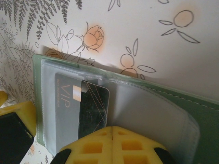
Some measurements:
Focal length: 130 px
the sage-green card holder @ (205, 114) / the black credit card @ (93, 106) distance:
68 millimeters
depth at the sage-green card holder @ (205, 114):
66 millimeters
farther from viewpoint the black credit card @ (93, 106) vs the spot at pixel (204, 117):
The black credit card @ (93, 106)
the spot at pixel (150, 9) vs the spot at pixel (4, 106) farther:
The spot at pixel (4, 106)
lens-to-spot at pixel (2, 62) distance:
197 millimeters
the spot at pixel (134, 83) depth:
83 millimeters
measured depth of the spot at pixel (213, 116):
64 millimeters
